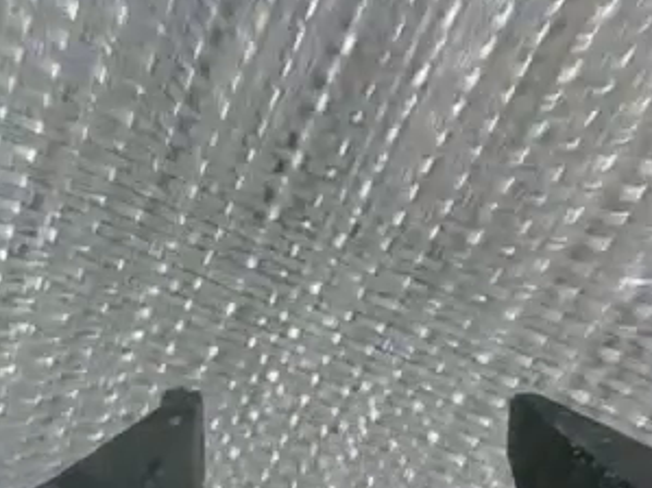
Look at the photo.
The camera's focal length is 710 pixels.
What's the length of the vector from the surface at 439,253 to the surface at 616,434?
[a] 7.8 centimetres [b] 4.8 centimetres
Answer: b
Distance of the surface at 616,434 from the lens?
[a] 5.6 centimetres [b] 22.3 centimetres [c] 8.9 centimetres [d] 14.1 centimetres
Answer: c
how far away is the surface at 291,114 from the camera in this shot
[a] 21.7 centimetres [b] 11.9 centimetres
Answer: b
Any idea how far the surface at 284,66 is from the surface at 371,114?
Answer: 1.6 centimetres
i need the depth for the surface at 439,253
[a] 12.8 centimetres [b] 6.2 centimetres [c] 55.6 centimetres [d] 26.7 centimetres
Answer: a
